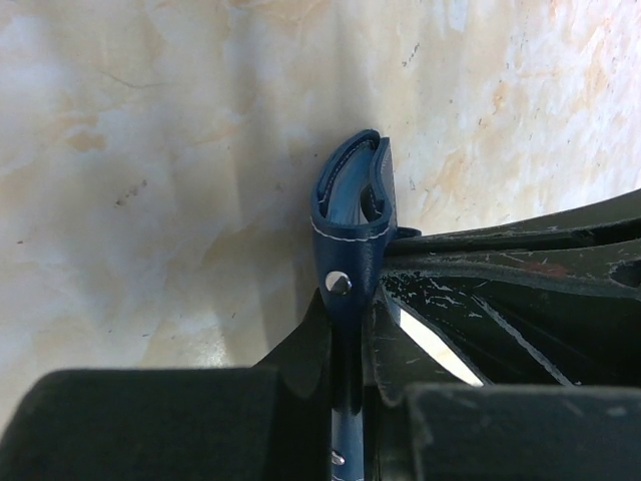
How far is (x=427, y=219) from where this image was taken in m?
0.199

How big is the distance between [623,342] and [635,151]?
39.4 cm

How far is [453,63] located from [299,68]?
8.0 cm

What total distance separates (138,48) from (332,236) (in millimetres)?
62

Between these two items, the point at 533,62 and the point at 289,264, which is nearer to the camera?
the point at 289,264

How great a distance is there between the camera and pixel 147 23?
0.101 meters

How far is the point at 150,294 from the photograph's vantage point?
0.122 meters

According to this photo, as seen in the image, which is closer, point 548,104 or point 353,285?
point 353,285

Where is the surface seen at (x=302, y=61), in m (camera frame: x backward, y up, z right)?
(-0.131, 0.054, -0.005)

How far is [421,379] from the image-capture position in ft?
0.245

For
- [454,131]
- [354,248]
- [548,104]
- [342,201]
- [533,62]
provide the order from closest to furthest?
1. [354,248]
2. [342,201]
3. [454,131]
4. [533,62]
5. [548,104]

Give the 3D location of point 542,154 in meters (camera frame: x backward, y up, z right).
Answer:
(-0.261, 0.054, 0.139)

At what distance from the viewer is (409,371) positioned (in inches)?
3.11

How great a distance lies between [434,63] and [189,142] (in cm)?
10.6

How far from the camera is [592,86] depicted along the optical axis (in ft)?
0.925

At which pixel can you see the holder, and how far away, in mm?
(351,199), 125 mm

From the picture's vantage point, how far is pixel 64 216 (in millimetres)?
103

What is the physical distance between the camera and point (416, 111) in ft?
0.562
